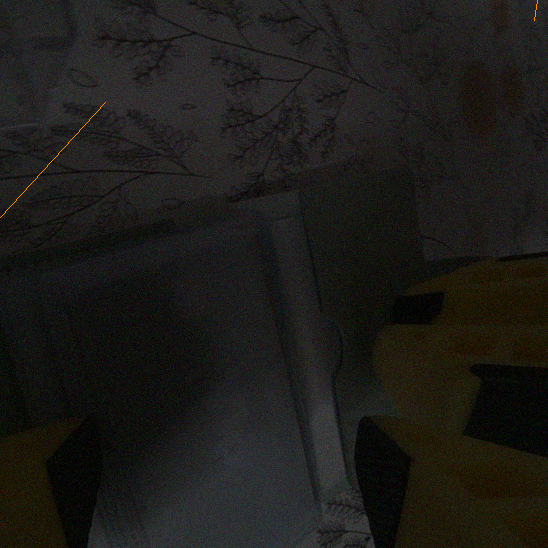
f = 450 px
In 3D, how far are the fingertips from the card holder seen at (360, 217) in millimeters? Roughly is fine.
97 mm
